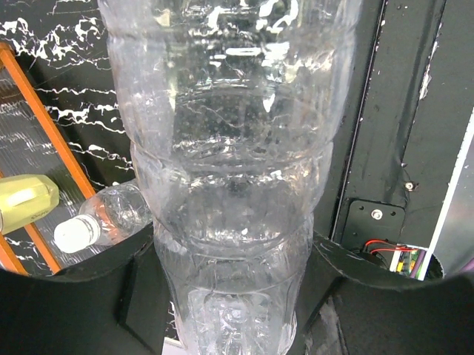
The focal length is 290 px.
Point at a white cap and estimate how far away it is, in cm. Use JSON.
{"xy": [79, 232], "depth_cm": 26.9}
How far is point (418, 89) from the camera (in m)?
0.35
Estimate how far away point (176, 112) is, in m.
0.07
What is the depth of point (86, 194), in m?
0.49
